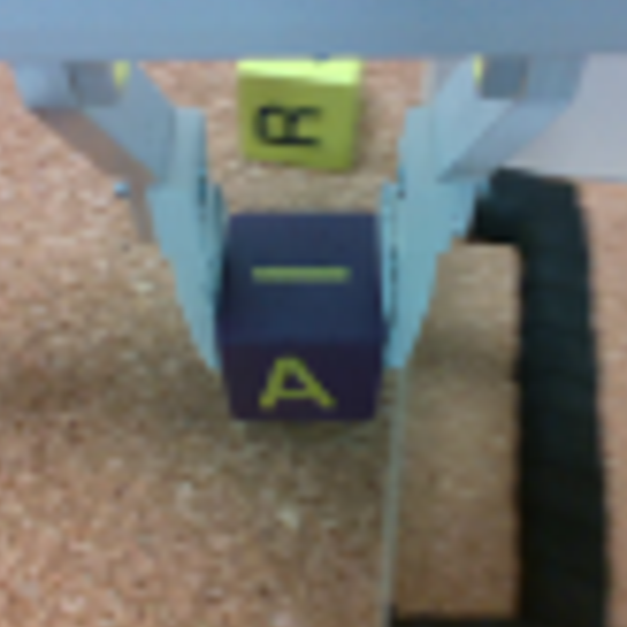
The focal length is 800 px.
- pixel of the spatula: not in the image
- pixel of the yellow-green block: (302, 110)
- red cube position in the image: red cube not found
- the cork worktop seen at (87, 470) depth estimate: 195 mm
- purple cube position in the image: (302, 324)
